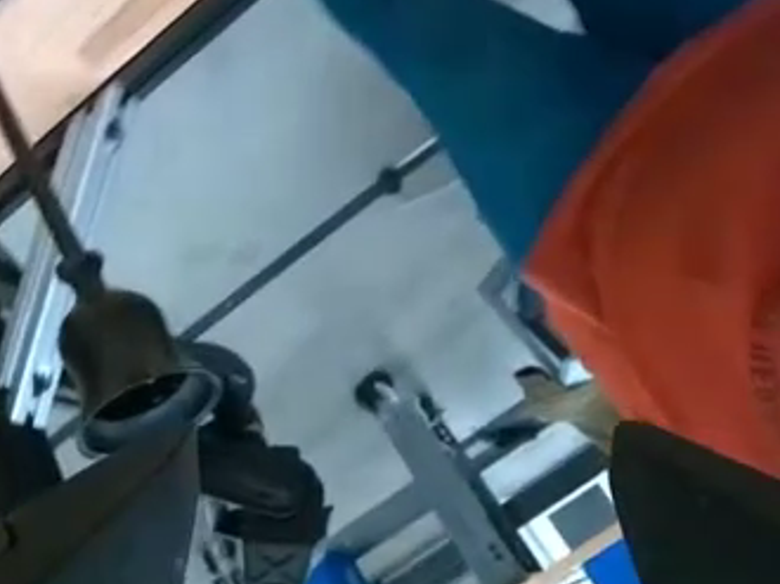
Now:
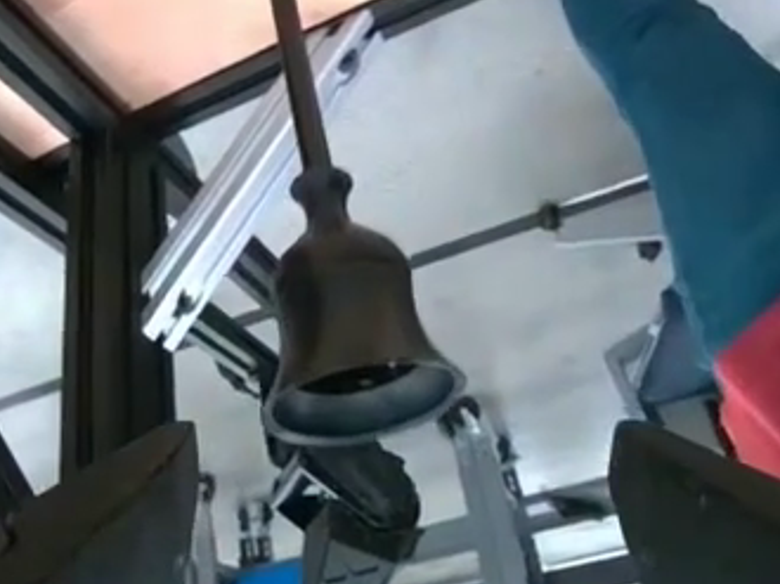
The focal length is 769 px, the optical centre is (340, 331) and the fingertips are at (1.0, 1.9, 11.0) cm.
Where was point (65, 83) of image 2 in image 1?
out of view
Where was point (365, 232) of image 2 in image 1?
[119, 292]
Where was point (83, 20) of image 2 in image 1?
out of view
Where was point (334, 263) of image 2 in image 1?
[98, 321]
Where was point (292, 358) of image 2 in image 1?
[84, 399]
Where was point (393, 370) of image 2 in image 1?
[164, 384]
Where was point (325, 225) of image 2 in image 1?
[87, 296]
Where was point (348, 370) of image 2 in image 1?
[121, 395]
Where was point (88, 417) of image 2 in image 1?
out of view
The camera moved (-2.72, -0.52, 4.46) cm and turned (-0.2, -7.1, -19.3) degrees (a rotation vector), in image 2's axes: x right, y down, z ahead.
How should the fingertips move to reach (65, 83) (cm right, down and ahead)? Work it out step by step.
Same point in image 1: out of view, so can't triangulate
Estimated depth ~ 29.4 cm
Right of the camera = (x - centre x) * depth / focal length = (65 - 340) * 29.4 / 769 = -10.5 cm
Down from the camera = (y - centre y) * depth / focal length = (83 - 331) * 29.4 / 769 = -9.5 cm
Offset = (right, down, depth) - fingertips = (-10.5, -9.5, 29.4) - (1.0, 1.9, 11.0) = (-11.5, -11.4, 18.4) cm
Between the fingers? no
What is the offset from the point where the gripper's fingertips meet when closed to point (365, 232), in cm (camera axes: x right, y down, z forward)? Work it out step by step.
Same point in image 1: (119, 292)
Lens distortion: small
With the camera's turn undone = (119, 292) rotated by (0.2, 7.1, 19.3) degrees = (242, 237)
Shift in x = 242 - 365 = -123 px
Pixels from centre = 242 - 340 = -98 px
Depth = (focal length * move right - pixels from centre * move ahead) / shift = (769 * (-2.72) - (-98) * 4.46) / (-123) = (-2091.68 - (-437.08)) / (-123) = -1654.6 / (-123) = 13.5 cm
Right of the camera = (x - centre x) * depth / focal length = (365 - 340) * 13.5 / 769 = 0.4 cm
Down from the camera = (y - centre y) * depth / focal length = (232 - 331) * 13.5 / 769 = -1.7 cm
Offset = (right, down, depth) - fingertips = (0.4, -1.7, 13.5) - (1.0, 1.9, 11.0) = (-0.6, -3.6, 2.5) cm
Between the fingers? no
